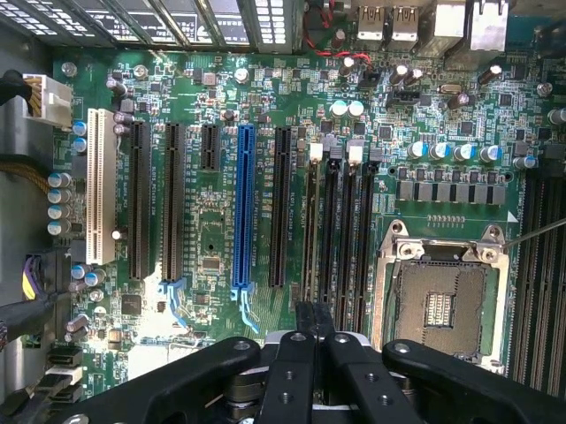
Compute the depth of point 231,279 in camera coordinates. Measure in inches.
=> Approximately 8.0 inches.
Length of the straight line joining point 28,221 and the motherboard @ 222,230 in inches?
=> Approximately 4.2 inches.
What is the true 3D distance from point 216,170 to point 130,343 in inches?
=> Approximately 4.6 inches.
